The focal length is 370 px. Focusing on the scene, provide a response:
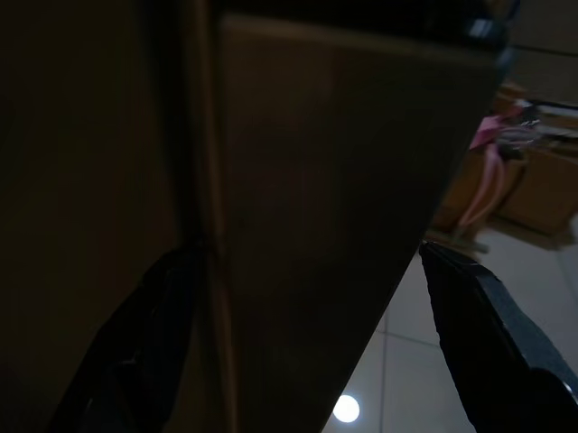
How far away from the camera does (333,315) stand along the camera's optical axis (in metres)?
0.112

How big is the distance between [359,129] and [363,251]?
3.5 cm

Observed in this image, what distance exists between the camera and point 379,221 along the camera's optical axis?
0.086 metres

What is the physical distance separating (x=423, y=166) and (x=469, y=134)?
0.034 feet

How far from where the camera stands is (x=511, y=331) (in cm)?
6.9

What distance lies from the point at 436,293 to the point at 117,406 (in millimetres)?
76

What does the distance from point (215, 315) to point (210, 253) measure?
0.029 metres

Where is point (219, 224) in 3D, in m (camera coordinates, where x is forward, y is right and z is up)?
(0.091, -0.018, -0.003)

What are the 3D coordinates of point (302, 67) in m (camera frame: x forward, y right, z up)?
(0.064, 0.002, 0.025)

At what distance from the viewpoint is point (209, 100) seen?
6.9 centimetres

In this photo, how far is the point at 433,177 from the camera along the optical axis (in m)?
0.078

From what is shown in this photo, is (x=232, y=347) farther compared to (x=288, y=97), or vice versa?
(x=232, y=347)

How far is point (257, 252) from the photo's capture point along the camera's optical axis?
0.316 ft

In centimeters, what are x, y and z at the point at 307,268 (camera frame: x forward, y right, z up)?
(9.8, 0.4, -1.5)

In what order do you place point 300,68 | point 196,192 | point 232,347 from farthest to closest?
point 232,347
point 196,192
point 300,68

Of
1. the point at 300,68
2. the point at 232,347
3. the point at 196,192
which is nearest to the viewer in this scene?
the point at 300,68

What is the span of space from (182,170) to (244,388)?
0.352ft

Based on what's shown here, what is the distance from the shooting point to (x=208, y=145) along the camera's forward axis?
0.076 metres

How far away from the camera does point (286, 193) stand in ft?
0.267

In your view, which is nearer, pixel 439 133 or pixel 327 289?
pixel 439 133

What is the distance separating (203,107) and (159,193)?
0.030 metres

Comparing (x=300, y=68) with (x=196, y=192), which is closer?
(x=300, y=68)

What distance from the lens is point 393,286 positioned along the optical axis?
10.3cm
